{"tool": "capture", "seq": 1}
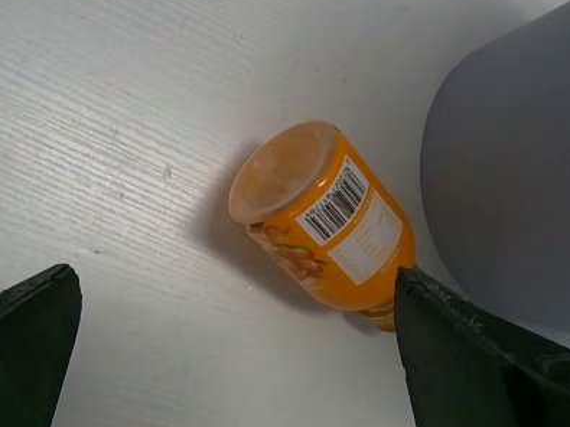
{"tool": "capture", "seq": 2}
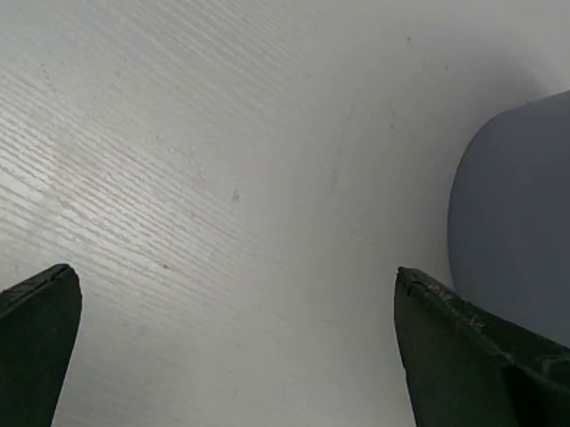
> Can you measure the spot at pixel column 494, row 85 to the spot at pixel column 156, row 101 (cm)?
25.4 cm
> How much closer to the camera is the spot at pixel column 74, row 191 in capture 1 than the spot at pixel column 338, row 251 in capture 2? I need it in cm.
6.8 cm
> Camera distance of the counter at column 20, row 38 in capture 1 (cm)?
25.1 cm
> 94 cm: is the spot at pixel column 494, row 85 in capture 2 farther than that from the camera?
no
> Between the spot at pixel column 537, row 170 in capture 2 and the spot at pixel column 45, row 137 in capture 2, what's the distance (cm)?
26.7 cm
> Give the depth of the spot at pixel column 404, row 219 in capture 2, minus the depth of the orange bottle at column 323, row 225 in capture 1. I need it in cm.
11.7 cm
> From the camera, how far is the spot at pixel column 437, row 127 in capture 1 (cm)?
34.5 cm
